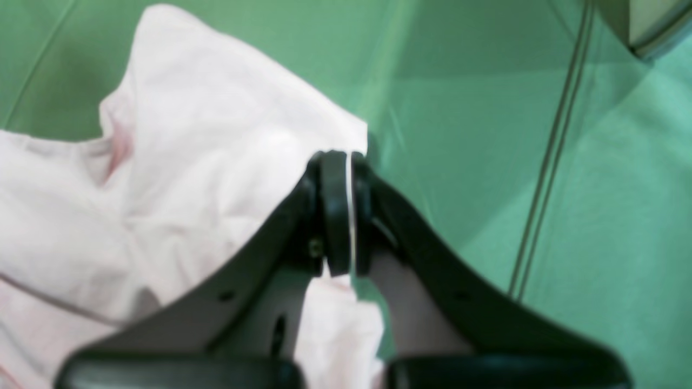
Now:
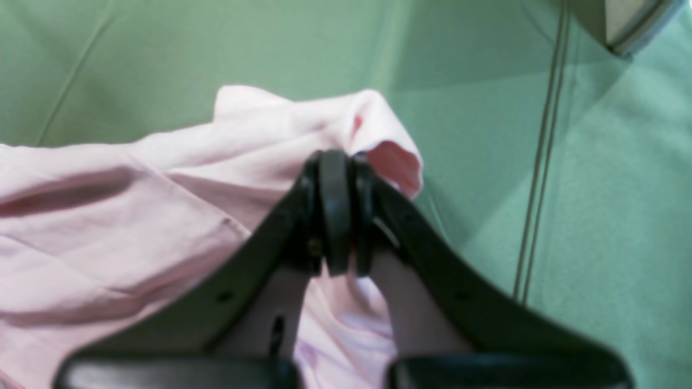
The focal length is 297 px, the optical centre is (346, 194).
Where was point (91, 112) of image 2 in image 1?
[70, 82]
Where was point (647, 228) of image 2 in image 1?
[650, 246]
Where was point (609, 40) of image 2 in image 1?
[631, 41]
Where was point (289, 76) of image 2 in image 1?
[285, 56]
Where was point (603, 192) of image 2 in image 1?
[609, 204]
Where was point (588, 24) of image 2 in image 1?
[612, 21]
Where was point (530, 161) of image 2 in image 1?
[536, 167]
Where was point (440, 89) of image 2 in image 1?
[448, 82]
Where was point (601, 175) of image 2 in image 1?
[609, 187]
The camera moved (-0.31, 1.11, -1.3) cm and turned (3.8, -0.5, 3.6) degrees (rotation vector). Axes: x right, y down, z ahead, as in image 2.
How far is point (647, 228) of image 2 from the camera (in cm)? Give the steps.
Same point in image 1: (650, 246)
Lens distortion: small
With the camera's turn undone = (650, 246) rotated by (-3.8, 0.5, -3.6) degrees = (662, 247)
Shift in y = 247 − 228 = 19 px
Pixels from centre = 247 − 194 = 53 px
Depth = (focal length × move down − pixels from centre × move ahead) / shift = (297 × 1.11 − 53 × (-1.3)) / 19 = (329.67 − (-68.9)) / 19 = 398.57 / 19 = 21.0 cm
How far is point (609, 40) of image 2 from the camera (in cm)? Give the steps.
Same point in image 1: (631, 41)
Lens distortion: small
With the camera's turn undone = (631, 41) rotated by (-3.8, 0.5, -3.6) degrees = (617, 47)
Shift in x = 617 − 609 = 8 px, too small to triangulate
Estimated depth ≈ 24.4 cm
